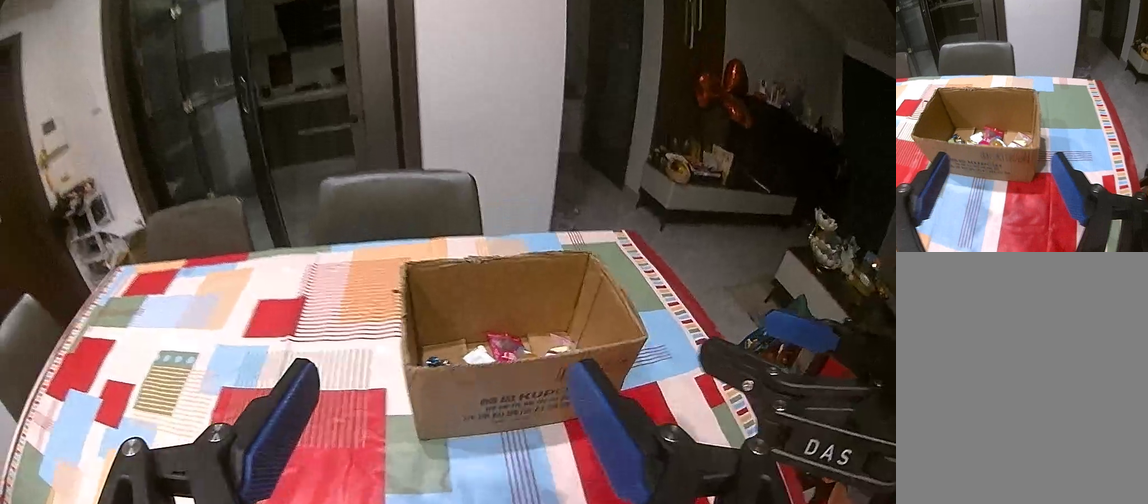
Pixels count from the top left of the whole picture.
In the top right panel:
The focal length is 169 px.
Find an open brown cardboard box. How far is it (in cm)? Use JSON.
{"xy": [987, 165], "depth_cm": 30.2}
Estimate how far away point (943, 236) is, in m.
0.262
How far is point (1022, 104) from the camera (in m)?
0.375
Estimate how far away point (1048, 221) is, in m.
0.276
